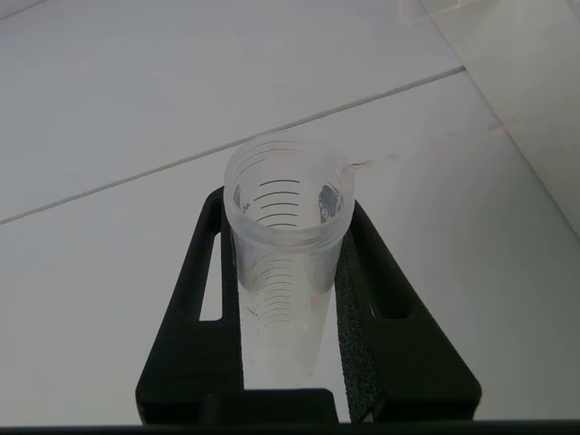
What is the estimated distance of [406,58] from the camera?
384 millimetres

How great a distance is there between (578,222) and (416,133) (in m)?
0.134

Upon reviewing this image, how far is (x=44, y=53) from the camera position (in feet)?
1.614

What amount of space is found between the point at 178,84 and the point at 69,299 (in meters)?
0.256

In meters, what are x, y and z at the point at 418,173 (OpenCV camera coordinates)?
(0.106, -0.037, 0.337)

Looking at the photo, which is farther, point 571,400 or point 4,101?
point 4,101

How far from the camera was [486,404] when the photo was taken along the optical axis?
26.5cm

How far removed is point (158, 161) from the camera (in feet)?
1.304

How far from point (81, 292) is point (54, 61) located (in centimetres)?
32.2

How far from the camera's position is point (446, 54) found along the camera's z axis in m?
0.377

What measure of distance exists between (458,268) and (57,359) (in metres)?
0.355

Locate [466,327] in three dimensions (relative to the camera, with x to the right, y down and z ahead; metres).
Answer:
(0.122, 0.077, 0.284)

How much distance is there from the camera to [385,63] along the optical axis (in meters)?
0.387

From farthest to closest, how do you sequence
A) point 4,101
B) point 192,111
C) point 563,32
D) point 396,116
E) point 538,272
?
point 4,101, point 192,111, point 396,116, point 538,272, point 563,32

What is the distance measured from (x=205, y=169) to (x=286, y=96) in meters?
0.109

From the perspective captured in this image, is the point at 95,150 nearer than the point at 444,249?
No

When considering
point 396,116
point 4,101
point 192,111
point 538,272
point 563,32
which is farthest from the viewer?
point 4,101

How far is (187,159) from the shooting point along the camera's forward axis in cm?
39.2

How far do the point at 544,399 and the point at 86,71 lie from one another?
55.0cm

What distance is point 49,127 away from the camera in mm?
444

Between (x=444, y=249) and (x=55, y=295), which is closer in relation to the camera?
(x=444, y=249)

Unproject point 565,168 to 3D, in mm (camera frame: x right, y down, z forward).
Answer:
(191, -34, 290)

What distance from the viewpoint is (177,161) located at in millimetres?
393
